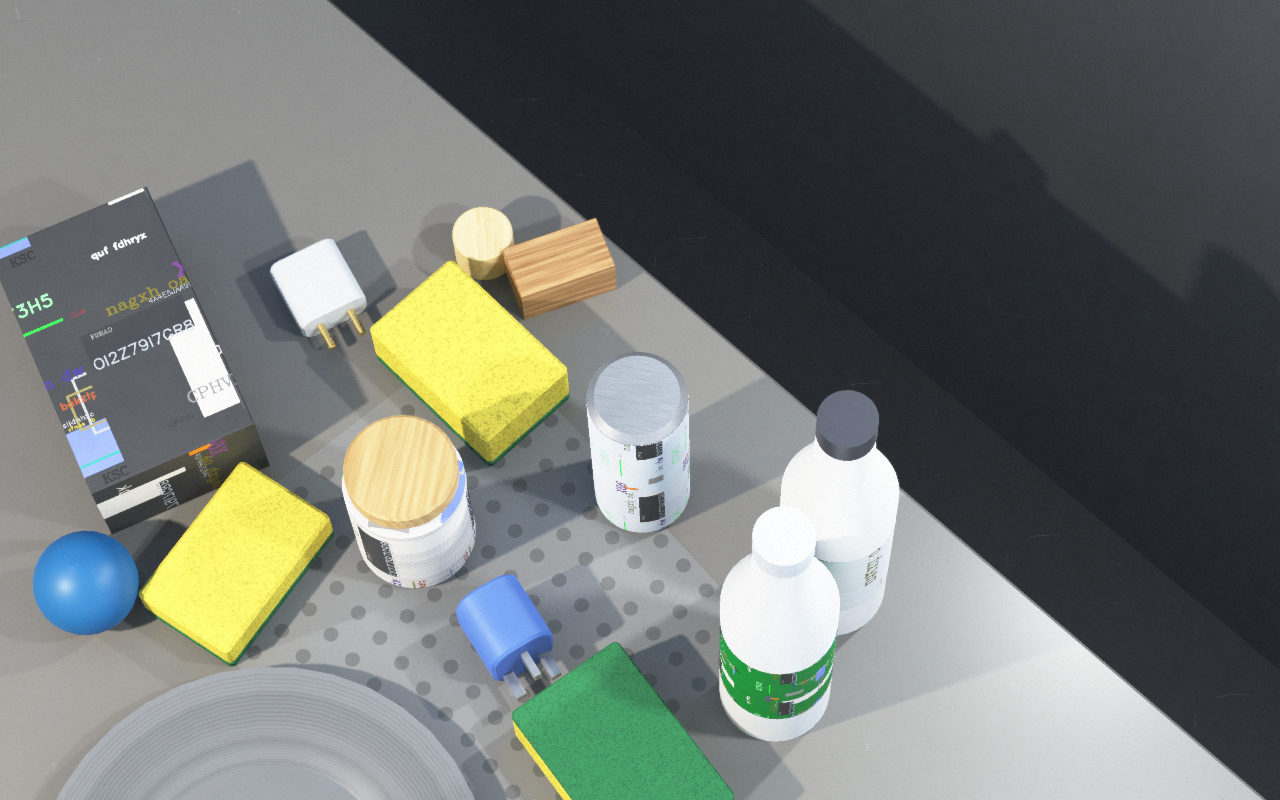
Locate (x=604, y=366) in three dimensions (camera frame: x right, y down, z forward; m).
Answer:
(-0.019, -0.017, 1.542)

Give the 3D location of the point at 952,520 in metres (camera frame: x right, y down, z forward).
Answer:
(0.249, 0.096, 2.358)

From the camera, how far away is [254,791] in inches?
62.49

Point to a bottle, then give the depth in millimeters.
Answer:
(778,630), 1453 millimeters

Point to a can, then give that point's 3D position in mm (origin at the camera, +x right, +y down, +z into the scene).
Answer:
(639, 441), at (0, 21, 1526)

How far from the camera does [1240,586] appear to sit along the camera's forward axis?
7.359 ft

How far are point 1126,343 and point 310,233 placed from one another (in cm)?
64.8

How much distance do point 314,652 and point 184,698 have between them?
75 mm

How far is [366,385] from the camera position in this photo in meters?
1.686

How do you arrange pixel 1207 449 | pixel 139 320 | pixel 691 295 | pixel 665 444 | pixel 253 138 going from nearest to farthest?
pixel 665 444 → pixel 139 320 → pixel 253 138 → pixel 1207 449 → pixel 691 295

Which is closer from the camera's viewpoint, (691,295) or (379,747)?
(379,747)

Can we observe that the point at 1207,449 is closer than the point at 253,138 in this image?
No

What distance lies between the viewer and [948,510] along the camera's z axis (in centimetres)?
236.2

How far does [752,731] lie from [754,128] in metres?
0.819

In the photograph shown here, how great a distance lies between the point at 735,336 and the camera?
2427 millimetres

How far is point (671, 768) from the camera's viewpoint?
1.557 m

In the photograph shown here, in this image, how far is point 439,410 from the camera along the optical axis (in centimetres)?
166.1

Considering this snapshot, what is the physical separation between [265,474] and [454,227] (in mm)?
178

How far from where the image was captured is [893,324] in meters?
2.385
